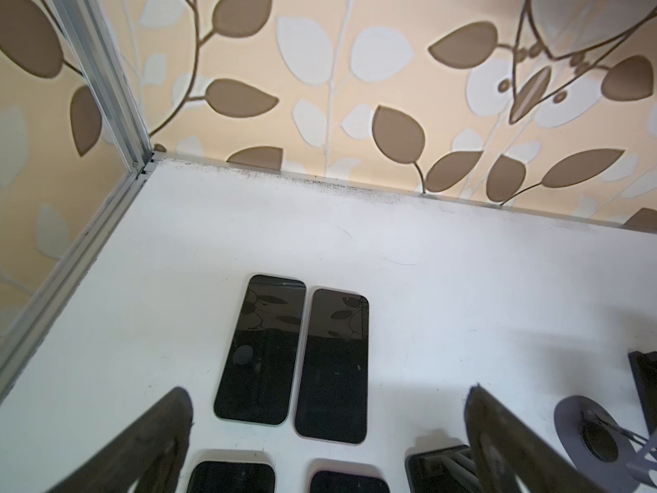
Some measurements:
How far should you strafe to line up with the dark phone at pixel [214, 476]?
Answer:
Left by 3.8 inches
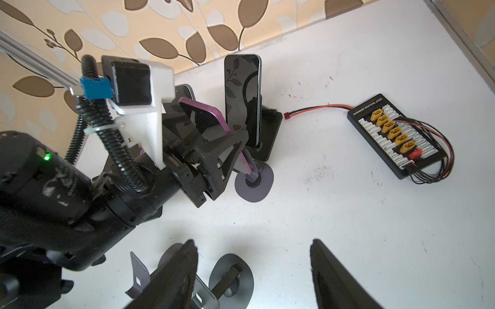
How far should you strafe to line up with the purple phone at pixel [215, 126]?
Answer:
Left by 1.8 inches
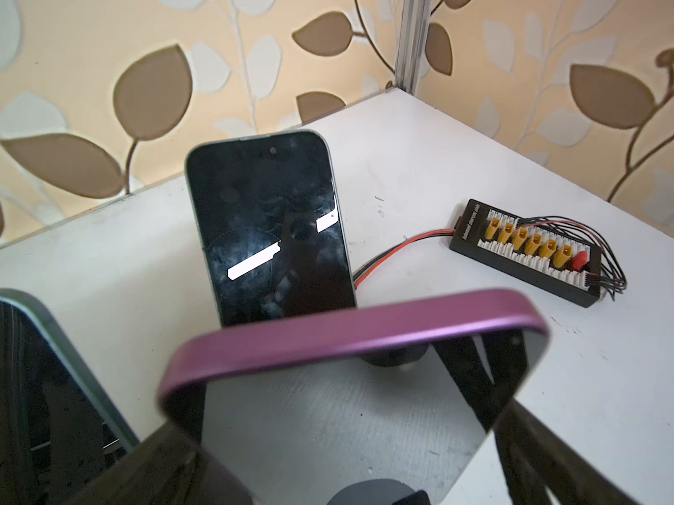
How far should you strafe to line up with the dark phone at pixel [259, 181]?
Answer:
Left by 1.9 inches
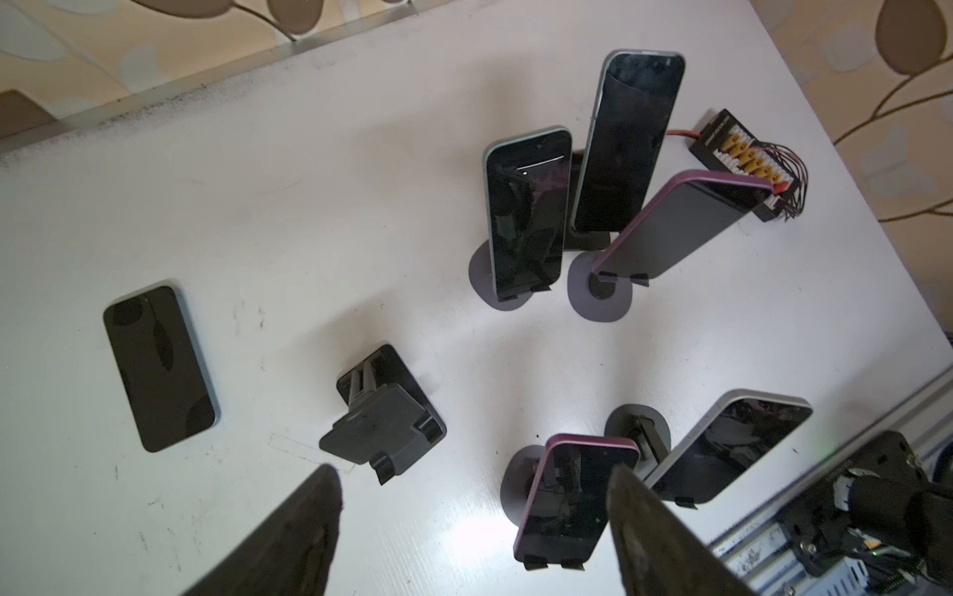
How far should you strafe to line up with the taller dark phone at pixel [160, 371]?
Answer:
Left by 12.6 inches
